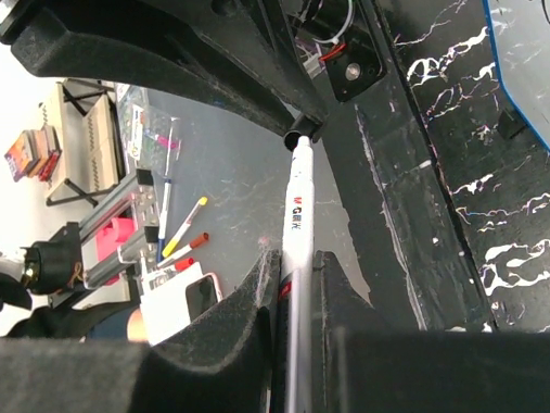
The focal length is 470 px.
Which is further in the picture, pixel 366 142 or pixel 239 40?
pixel 366 142

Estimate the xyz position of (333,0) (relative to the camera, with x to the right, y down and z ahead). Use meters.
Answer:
(0.064, -0.224, 0.506)

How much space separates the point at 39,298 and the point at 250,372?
114.3 centimetres

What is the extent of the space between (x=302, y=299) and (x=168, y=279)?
2.393 feet

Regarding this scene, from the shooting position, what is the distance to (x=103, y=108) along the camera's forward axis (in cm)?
238.0

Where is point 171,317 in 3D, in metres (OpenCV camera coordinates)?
(-0.165, 0.180, 0.785)

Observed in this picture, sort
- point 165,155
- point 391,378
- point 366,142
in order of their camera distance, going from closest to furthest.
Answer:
point 391,378
point 366,142
point 165,155

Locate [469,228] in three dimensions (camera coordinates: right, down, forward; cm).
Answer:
(18.2, 2.1, 42.4)

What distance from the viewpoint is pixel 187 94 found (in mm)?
190

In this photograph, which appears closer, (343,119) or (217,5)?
(217,5)

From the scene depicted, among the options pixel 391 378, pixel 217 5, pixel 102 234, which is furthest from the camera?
pixel 102 234

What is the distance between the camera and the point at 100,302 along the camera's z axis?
3.520ft

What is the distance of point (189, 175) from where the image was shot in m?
0.785

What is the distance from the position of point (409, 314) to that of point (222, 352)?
432mm

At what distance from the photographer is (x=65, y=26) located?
0.458ft

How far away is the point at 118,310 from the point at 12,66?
78.29 inches

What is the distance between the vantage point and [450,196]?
439 millimetres

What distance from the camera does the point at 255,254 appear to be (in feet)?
2.147

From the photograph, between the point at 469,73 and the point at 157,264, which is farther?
the point at 157,264

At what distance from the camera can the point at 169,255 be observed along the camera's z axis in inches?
31.93

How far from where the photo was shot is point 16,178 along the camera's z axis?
2172 millimetres

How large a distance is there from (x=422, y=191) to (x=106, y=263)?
677mm

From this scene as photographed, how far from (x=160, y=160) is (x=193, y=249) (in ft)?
0.567
